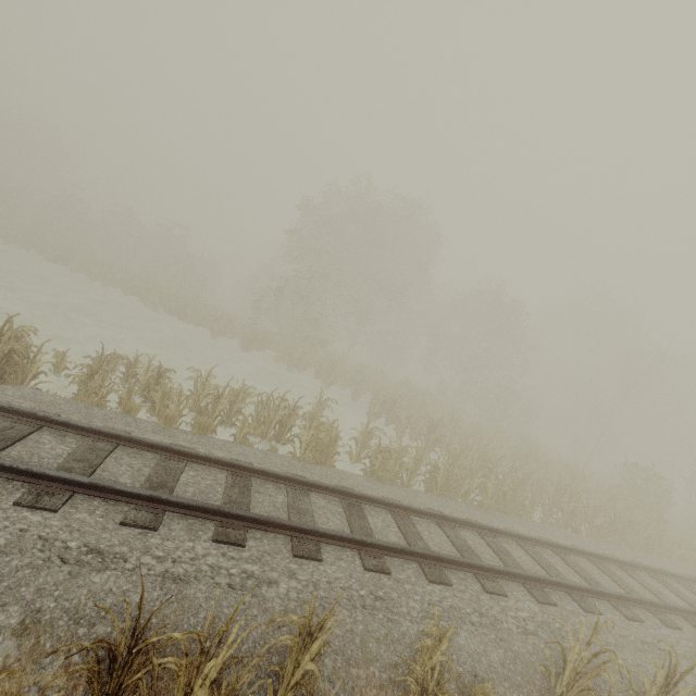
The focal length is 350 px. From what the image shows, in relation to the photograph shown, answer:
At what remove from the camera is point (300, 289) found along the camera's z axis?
79.3 ft

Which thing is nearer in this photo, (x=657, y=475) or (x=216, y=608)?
(x=216, y=608)

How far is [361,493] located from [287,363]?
51.8 ft

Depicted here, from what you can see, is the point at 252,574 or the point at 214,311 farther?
the point at 214,311

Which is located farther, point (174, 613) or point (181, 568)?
point (181, 568)

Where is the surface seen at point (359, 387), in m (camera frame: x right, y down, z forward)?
(0.68, 2.35, 20.61)

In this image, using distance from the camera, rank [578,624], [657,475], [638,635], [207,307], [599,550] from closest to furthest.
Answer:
[578,624]
[638,635]
[599,550]
[657,475]
[207,307]

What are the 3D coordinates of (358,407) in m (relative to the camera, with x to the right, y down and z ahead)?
(0.61, 3.48, 20.45)

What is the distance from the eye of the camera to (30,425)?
584 cm

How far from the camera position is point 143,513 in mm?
4914

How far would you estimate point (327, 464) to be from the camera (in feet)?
33.7

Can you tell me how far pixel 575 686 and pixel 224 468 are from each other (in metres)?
6.39

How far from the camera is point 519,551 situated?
329 inches

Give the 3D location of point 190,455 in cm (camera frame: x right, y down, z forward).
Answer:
(-302, 206, 668)

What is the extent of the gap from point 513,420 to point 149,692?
2981cm

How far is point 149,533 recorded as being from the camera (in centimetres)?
470

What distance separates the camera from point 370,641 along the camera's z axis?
4.57 m

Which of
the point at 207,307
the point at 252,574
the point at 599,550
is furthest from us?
the point at 207,307

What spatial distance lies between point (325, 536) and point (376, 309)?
77.2 ft

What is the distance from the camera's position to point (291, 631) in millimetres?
4281

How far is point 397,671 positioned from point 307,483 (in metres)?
3.52

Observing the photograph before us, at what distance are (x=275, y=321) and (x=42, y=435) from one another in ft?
69.1
